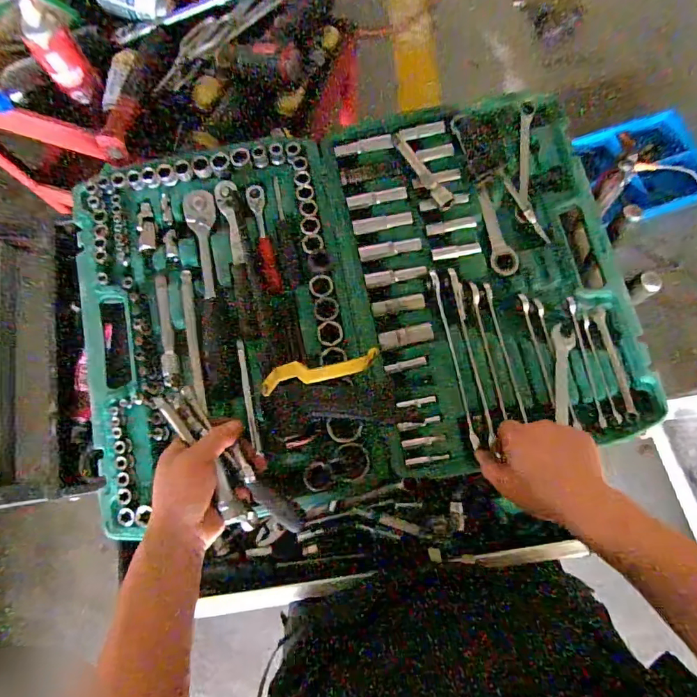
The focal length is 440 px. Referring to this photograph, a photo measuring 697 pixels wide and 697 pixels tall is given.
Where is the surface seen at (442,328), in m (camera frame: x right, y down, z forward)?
(0.113, -0.024, 0.533)

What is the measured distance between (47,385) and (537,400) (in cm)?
61.4

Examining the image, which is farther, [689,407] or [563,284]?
[689,407]

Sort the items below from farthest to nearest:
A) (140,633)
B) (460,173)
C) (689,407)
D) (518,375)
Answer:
1. (689,407)
2. (460,173)
3. (518,375)
4. (140,633)

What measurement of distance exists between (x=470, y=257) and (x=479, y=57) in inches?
60.55

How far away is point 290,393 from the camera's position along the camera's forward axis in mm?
490

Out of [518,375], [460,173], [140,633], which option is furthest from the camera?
[460,173]

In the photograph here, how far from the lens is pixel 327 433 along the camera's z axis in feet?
1.62

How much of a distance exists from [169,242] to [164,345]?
0.13 meters

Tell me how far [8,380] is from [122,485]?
0.742 ft

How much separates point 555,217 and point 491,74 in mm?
1422

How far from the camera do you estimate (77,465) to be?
1.923 ft

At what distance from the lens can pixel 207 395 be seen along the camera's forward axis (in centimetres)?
51.7

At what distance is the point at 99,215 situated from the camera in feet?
1.80

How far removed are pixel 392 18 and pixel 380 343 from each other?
1.57 metres

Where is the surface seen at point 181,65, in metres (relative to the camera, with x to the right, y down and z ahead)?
(-0.270, -0.459, 0.719)

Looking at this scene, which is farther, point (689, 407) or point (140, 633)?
point (689, 407)

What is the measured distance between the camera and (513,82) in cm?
163.7

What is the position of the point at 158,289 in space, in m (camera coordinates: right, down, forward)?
(-0.231, -0.071, 0.541)

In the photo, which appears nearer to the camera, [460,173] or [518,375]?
[518,375]

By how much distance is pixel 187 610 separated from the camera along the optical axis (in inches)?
15.30

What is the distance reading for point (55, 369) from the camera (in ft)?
1.92

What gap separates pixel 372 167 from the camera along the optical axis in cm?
59.4
